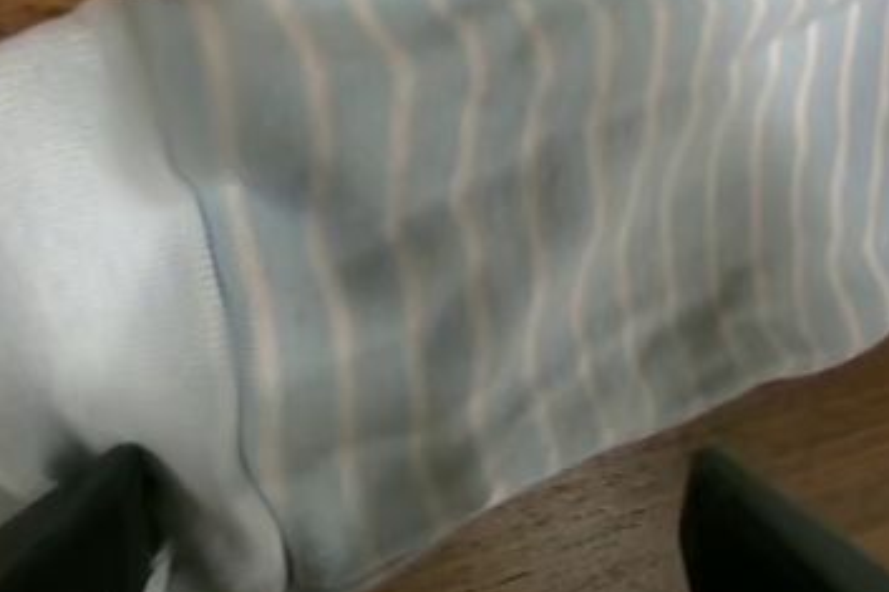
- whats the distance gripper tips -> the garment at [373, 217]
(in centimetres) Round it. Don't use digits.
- Three centimetres
